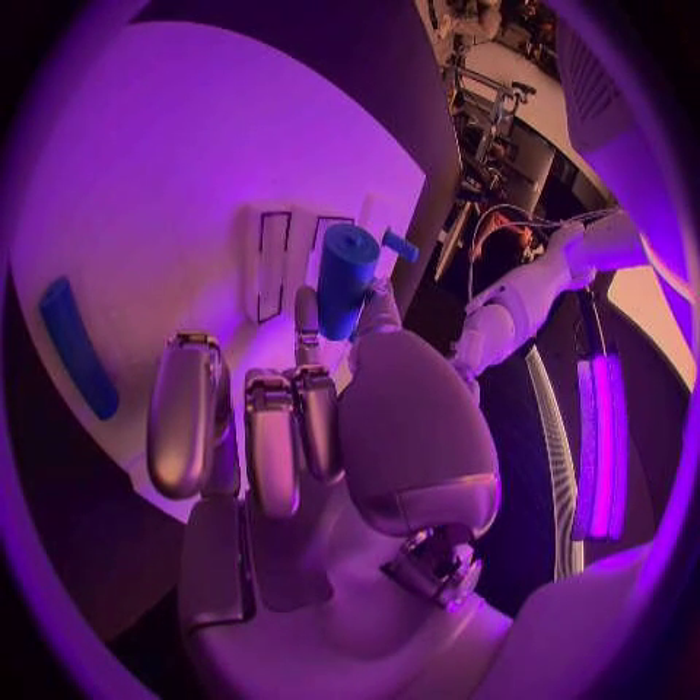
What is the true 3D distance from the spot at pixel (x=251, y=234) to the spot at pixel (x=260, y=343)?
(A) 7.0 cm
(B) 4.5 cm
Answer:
A
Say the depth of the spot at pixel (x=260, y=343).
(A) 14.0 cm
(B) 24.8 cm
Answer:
A
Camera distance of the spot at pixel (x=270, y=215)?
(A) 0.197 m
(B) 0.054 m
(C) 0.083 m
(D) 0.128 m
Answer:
C
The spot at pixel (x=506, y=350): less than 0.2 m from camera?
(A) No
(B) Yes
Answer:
A
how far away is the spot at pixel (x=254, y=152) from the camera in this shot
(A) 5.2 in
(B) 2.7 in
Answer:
B
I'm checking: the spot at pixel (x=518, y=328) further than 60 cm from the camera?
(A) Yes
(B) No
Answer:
B
